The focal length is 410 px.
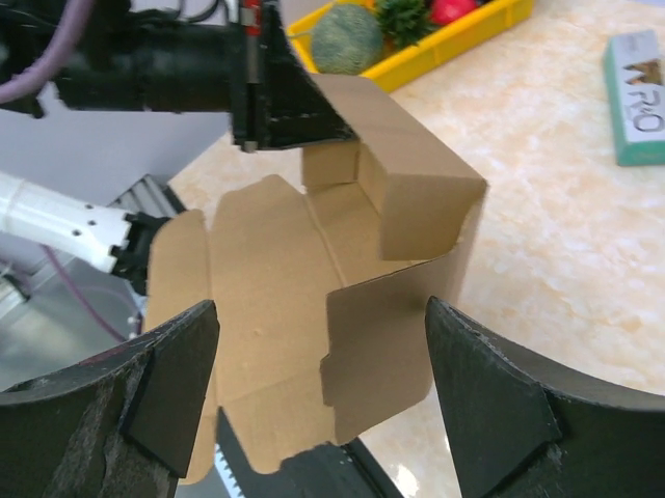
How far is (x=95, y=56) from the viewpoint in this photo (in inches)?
9.28

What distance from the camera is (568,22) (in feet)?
2.026

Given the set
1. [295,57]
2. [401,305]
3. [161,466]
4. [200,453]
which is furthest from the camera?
[295,57]

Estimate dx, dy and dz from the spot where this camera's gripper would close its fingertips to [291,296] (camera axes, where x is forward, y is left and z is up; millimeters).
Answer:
(126, 24, -9)

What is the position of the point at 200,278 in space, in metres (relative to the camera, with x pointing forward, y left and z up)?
(0.311, 0.101, -0.020)

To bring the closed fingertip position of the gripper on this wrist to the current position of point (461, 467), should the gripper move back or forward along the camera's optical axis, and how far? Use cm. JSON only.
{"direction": "back", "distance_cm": 3.8}

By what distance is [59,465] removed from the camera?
6.0cm

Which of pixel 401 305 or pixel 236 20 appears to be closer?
pixel 401 305

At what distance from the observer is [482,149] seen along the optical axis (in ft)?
1.823

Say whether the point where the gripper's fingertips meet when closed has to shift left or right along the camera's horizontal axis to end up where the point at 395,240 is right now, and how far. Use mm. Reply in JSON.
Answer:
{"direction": "right", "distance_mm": 31}

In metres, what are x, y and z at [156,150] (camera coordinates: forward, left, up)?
(0.767, 0.333, 0.192)

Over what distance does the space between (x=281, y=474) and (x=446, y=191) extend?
0.383 m

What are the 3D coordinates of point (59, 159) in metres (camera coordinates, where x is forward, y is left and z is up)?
(0.674, 0.456, 0.156)

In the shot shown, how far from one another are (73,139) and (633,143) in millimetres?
797

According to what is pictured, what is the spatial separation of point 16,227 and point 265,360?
363mm

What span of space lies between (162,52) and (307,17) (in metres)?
0.595

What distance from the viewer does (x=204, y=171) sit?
73.5cm

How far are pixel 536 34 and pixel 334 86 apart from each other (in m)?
0.531

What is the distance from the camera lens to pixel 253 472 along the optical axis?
441mm

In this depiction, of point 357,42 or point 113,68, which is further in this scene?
point 357,42

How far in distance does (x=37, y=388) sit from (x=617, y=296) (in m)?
0.485

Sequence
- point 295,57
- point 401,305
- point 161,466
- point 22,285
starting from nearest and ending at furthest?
point 161,466
point 401,305
point 295,57
point 22,285

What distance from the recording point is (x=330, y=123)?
0.316 metres

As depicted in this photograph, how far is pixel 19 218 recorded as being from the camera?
424 millimetres

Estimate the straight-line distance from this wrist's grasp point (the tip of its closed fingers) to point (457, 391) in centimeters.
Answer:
5.6

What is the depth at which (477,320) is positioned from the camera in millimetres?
448

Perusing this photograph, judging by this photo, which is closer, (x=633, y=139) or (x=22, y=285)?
(x=633, y=139)
